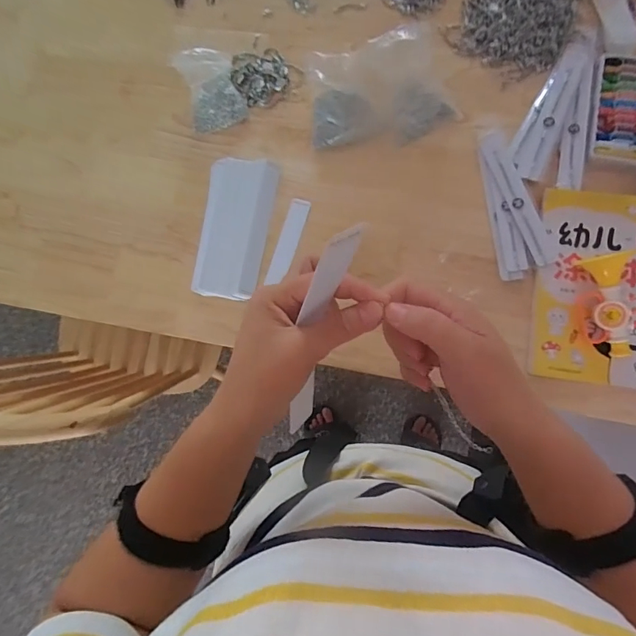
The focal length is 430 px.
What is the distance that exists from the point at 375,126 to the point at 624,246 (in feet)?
1.241

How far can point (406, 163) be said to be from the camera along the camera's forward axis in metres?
0.620

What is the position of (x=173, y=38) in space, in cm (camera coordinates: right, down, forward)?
(-23.6, -45.6, 70.0)

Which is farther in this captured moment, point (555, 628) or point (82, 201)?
point (82, 201)

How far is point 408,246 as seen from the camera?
61.2cm

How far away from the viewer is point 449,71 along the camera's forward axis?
65.1cm

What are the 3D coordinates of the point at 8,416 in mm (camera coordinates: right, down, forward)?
(-385, 123, 534)

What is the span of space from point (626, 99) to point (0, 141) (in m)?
0.951

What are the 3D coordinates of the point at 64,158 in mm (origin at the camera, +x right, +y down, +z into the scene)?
(-399, -251, 674)

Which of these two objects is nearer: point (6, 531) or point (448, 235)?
point (448, 235)

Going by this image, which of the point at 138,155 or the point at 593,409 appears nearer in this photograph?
the point at 593,409

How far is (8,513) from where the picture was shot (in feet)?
4.273

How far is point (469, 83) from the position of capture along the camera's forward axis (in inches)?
25.42

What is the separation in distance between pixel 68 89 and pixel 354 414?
997 millimetres

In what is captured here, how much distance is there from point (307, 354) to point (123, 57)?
694 mm

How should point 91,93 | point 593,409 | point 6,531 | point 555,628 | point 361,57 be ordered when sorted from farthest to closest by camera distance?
point 6,531 → point 91,93 → point 361,57 → point 593,409 → point 555,628

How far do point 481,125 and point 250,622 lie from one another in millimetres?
661

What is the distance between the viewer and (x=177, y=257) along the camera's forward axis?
63.8 centimetres

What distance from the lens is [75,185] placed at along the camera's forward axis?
672 millimetres

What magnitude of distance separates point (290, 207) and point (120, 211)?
262mm

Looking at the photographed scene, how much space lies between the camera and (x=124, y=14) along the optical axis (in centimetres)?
69.6

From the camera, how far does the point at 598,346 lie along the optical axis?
55.4 cm

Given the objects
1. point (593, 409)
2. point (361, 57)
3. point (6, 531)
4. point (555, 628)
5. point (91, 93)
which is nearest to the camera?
point (555, 628)
